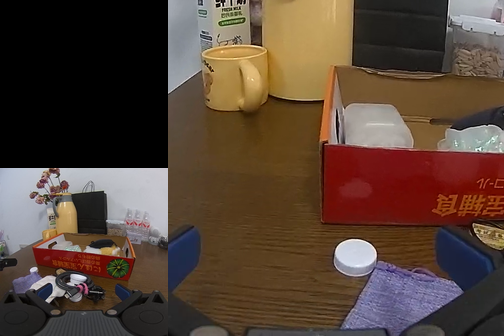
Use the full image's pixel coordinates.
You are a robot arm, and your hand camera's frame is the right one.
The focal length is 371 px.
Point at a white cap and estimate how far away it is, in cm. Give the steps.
Position in the image: (354, 257)
Opposite edges: (332, 258), (377, 258)
Apparent size = 377 - 332 = 45 px
Actual size ≈ 3.0 cm
Distance = focal length · actual size / apparent size = 371 · 3.0 / 45 = 24.7 cm
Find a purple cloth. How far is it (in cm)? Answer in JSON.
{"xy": [400, 299], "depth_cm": 20.9}
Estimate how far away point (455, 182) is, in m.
0.26
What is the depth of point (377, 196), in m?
0.27
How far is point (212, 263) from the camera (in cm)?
24.5
